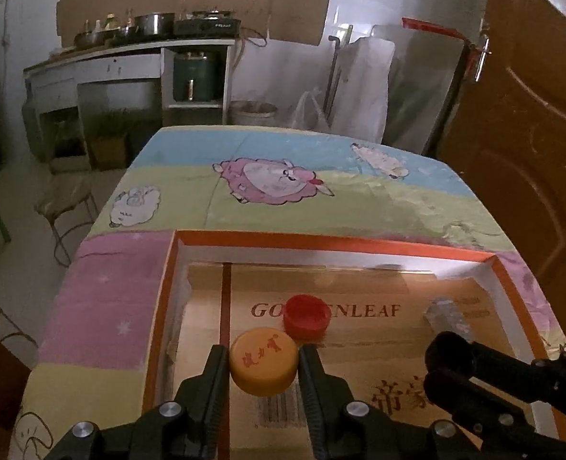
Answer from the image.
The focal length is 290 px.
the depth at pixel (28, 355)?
63.5 centimetres.
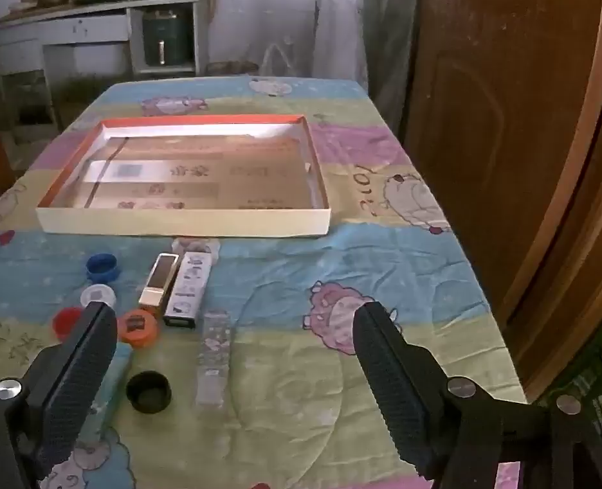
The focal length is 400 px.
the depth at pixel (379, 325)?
10.2 centimetres.
